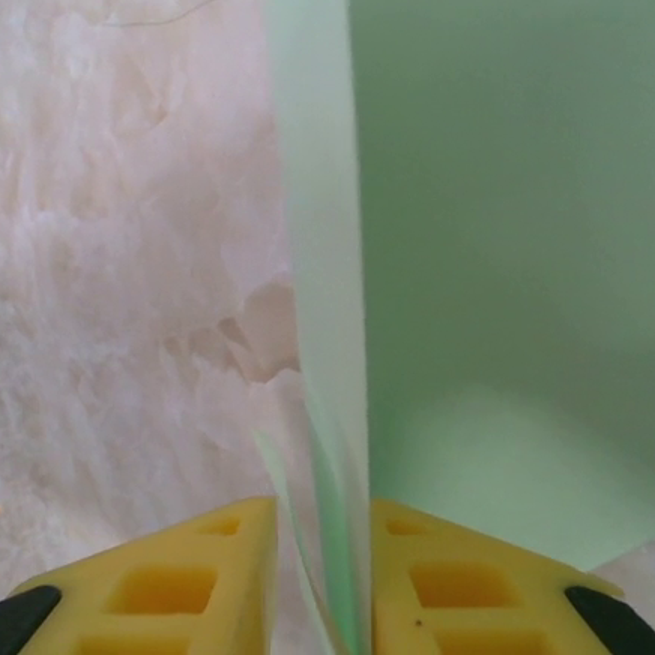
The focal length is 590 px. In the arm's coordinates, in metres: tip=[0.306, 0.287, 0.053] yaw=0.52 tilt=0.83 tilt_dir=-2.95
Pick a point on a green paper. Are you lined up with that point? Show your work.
Green paper: pixel (546, 80)
Spot straight below the gripper: (460, 440)
Offset right in the picture: about 0.013 m
Offset up in the picture: about 0.070 m
Picture right, in the arm's axes = (cos(yaw), sin(yaw)) = (cos(0.52), sin(0.52)) = (0.868, 0.497)
Picture up, in the arm's axes = (-sin(yaw), cos(yaw)) = (-0.497, 0.868)
Move = offset right * picture right + offset up * picture up = 0.013 * (0.868, 0.497) + 0.070 * (-0.497, 0.868) = (-0.024, 0.067) m
Target = tip + move = (0.306, 0.287) + (-0.024, 0.067) = (0.282, 0.354) m
Length of the move = sqrt((-0.024)^2 + 0.067^2) = 0.071 m
Lined up (within 0.02 m)? 0.071 >= 0.02, so no
